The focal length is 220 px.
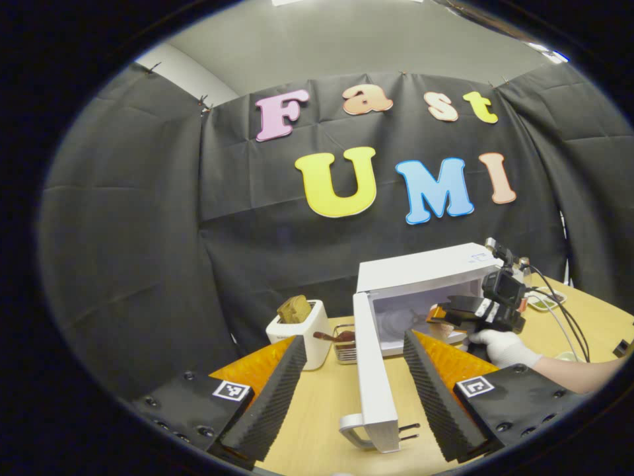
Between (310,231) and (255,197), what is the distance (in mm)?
306

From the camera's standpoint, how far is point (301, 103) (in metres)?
0.941

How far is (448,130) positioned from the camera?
0.818 metres

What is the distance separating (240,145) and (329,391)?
1191mm

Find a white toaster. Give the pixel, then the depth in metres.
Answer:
(301, 330), 0.496 metres

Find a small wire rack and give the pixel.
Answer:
(345, 345)

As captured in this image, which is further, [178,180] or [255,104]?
[255,104]

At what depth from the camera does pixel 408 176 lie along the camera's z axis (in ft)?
2.809

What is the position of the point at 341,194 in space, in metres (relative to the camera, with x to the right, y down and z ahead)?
(0.104, -0.213, 0.892)

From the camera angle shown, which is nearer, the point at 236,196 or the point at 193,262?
the point at 193,262

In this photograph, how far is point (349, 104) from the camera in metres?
0.906

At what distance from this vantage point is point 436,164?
839mm

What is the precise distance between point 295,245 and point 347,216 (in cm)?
26.1

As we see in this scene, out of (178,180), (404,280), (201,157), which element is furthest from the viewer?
(201,157)

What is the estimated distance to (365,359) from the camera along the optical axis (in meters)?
0.223

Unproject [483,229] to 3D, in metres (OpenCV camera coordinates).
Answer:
(0.814, -0.052, 0.802)

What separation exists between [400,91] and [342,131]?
0.487m

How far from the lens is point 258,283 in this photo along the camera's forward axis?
2.937 feet

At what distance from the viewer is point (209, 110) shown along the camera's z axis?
3.153ft

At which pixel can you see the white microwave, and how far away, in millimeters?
[423, 271], 485 millimeters
